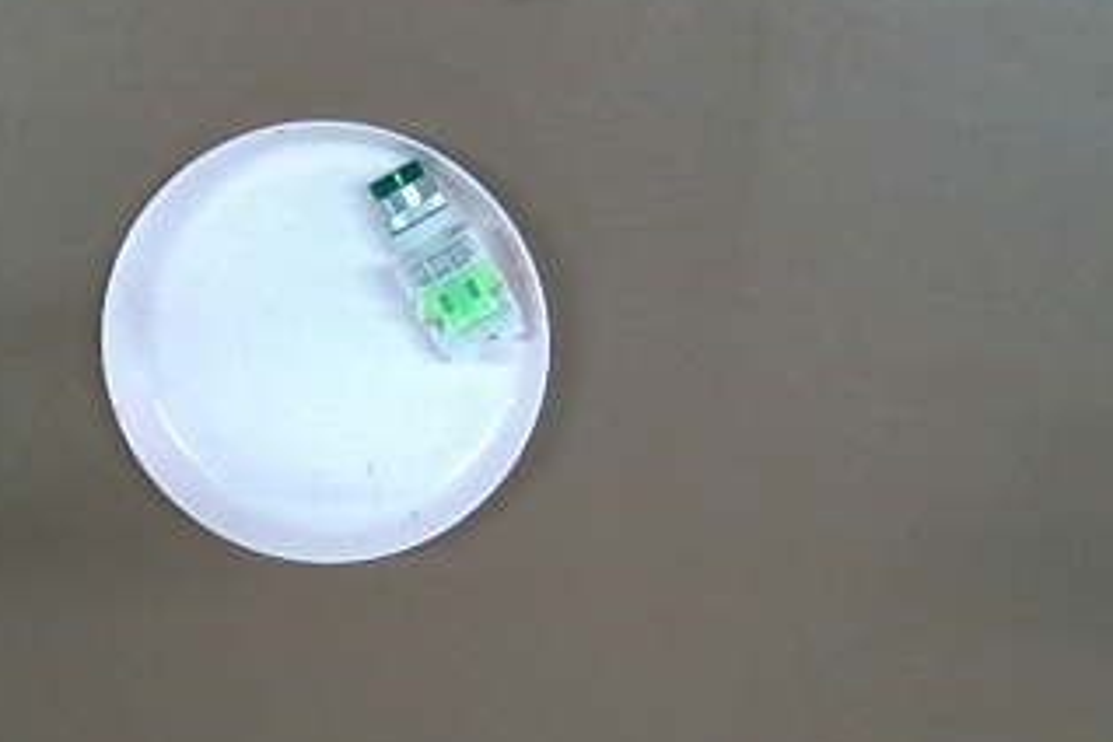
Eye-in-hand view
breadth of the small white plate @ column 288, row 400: 185 mm
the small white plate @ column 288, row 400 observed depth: 580 mm
